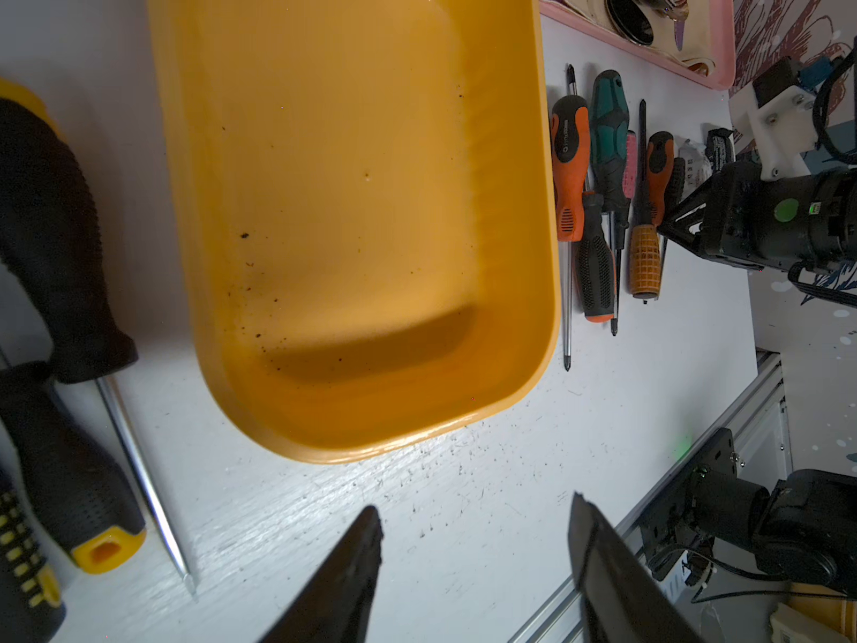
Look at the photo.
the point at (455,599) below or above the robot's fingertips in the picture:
below
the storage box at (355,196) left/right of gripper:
left
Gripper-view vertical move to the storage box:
up
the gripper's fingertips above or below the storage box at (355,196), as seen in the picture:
below
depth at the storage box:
0.197 metres
